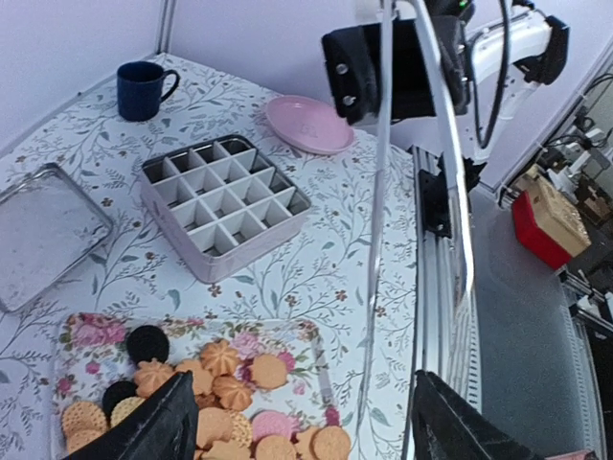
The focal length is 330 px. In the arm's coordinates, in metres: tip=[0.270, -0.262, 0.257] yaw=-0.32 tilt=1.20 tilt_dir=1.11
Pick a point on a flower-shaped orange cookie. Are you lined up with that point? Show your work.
Flower-shaped orange cookie: pixel (220, 358)
Where the gripper would land if lowered vertically: (226, 436)
Gap right in the image ≈ -0.012 m
Gap up in the image ≈ 0.080 m
Image right, in the arm's axes = (cos(yaw), sin(yaw)) = (cos(-0.32), sin(-0.32)) = (0.949, -0.315)
Image up, in the arm's axes = (-sin(yaw), cos(yaw)) = (0.315, 0.949)
Move = gap right · image right + gap up · image up = -0.012 · (0.949, -0.315) + 0.080 · (0.315, 0.949) = (0.014, 0.080) m
Goal = tip + move = (0.270, -0.262) + (0.014, 0.080) = (0.284, -0.182) m
Length of the move = √(0.014² + 0.080²) = 0.081 m
Lined up (within 0.02 m)? 0.081 ≥ 0.02, so no
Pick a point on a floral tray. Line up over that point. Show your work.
Floral tray: pixel (92, 359)
Where the gripper would land if lowered vertically: (226, 436)
Gap right in the image ≈ -0.147 m
Gap up in the image ≈ 0.052 m
Image right, in the arm's axes = (cos(yaw), sin(yaw)) = (cos(-0.32), sin(-0.32)) = (0.949, -0.315)
Image up, in the arm's axes = (-sin(yaw), cos(yaw)) = (0.315, 0.949)
Move = gap right · image right + gap up · image up = -0.147 · (0.949, -0.315) + 0.052 · (0.315, 0.949) = (-0.123, 0.096) m
Goal = tip + move = (0.270, -0.262) + (-0.123, 0.096) = (0.147, -0.166) m
Length of the move = √((-0.123)² + 0.096²) = 0.156 m
Lined up already (within 0.02 m)? 0.156 ≥ 0.02, so no
